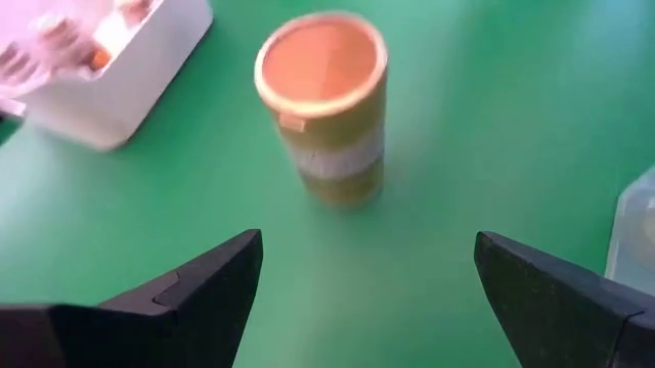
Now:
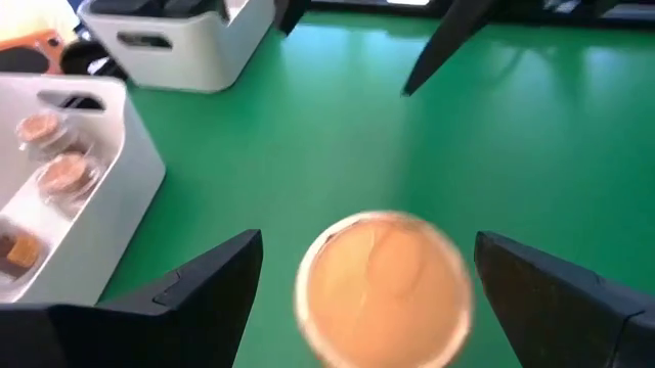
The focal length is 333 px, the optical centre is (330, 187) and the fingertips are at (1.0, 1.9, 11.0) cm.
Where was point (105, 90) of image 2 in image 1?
out of view
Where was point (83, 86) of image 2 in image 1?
out of view
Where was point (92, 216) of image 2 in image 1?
[147, 36]
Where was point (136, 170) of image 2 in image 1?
[187, 7]
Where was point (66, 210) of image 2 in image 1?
[128, 22]
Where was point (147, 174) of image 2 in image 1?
[196, 14]
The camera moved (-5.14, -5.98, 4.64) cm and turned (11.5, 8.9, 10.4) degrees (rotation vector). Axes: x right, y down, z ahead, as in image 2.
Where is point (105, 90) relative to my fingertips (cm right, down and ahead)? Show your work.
Match in image 1: out of view, so can't triangulate
Depth by eye ≈ 24.3 cm
Right of the camera ≈ -16.6 cm
Down from the camera ≈ -7.2 cm
From the fingertips = (right, down, depth) − fingertips = (-16.6, -7.2, 24.3) − (1.0, 1.9, 11.0) = (-17.6, -9.1, 13.3) cm
Would closing now pinch that exact spot? no
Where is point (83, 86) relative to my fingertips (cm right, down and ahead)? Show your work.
Match in image 1: out of view, so can't triangulate
Depth by eye ≈ 24.8 cm
Right of the camera ≈ -18.7 cm
Down from the camera ≈ -7.7 cm
From the fingertips = (right, down, depth) − fingertips = (-18.7, -7.7, 24.8) − (1.0, 1.9, 11.0) = (-19.7, -9.6, 13.8) cm
Would closing now pinch that exact spot? no
